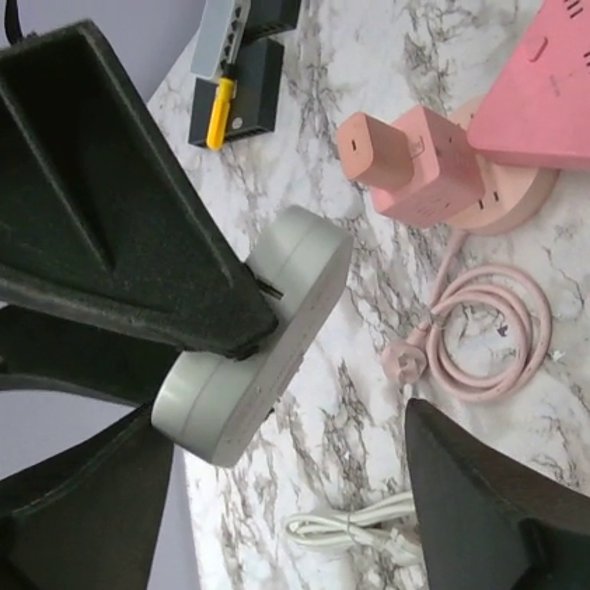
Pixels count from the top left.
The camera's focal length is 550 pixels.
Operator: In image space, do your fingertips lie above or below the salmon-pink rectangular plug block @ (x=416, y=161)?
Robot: Below
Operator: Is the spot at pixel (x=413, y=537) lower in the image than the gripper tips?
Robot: Yes
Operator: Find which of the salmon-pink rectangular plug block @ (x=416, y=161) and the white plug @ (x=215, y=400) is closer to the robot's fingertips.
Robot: The white plug
